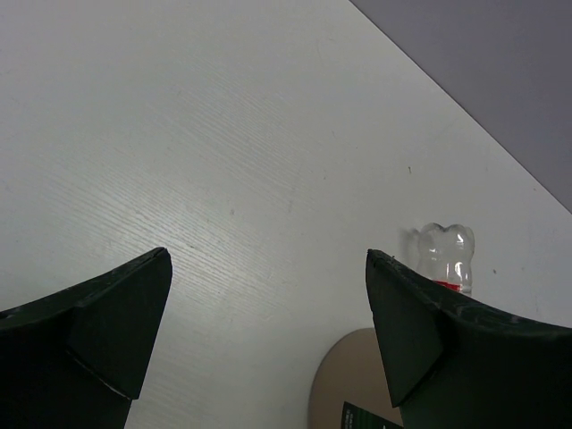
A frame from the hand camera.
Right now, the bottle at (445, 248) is 34 cm from the gripper tips.
